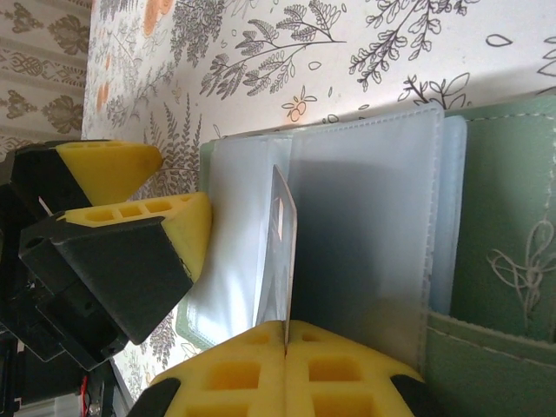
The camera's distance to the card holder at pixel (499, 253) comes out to 72 millimeters.
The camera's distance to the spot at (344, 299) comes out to 87 millimeters.
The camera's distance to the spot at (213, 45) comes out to 188 millimeters.
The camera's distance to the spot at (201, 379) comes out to 64 millimeters.
